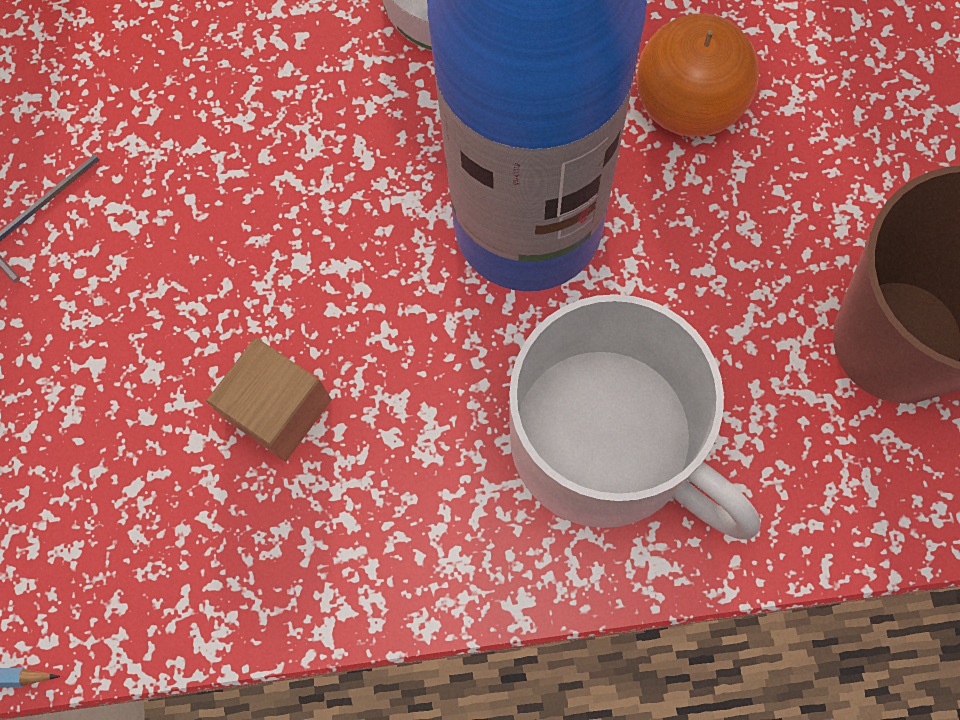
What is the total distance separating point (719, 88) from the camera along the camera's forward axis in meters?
0.518

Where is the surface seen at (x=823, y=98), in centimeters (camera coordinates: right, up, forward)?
(18.0, 13.7, 56.9)

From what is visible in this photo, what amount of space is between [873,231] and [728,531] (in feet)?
0.461

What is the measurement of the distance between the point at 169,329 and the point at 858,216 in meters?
0.351

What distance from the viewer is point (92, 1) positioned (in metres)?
0.599

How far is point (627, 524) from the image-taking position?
1.663ft

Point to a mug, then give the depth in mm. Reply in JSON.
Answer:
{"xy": [621, 417], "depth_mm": 518}

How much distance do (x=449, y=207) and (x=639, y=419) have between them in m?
0.146

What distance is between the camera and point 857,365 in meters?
0.502

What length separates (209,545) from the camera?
1.674 ft

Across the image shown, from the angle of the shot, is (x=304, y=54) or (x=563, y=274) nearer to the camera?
(x=563, y=274)

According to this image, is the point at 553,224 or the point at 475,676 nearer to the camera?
the point at 553,224

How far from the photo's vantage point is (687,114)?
1.727 ft

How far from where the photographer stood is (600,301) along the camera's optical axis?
0.459 meters

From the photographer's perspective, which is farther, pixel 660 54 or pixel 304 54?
pixel 304 54

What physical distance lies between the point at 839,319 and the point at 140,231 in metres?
0.350

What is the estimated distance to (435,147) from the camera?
567 millimetres

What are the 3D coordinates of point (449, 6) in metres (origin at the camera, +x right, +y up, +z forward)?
(-0.010, 0.117, 0.359)
